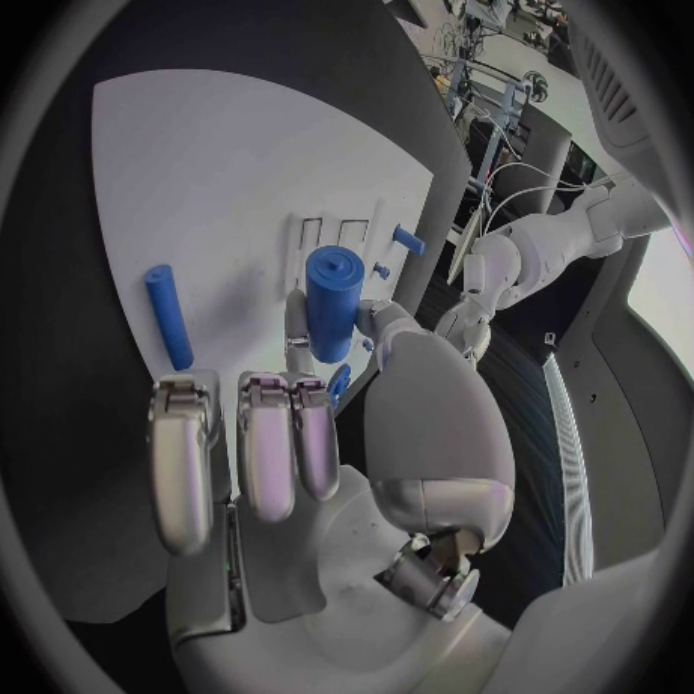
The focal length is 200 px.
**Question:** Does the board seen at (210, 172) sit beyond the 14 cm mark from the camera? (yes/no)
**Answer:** No.

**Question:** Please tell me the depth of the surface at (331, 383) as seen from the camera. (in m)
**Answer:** 0.341 m.

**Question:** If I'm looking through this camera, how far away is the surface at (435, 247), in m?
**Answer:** 0.528 m.

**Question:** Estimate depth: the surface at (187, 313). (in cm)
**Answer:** 9.7 cm.

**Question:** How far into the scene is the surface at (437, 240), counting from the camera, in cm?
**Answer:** 50.8 cm.

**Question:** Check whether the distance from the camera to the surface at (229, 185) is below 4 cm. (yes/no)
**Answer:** No.

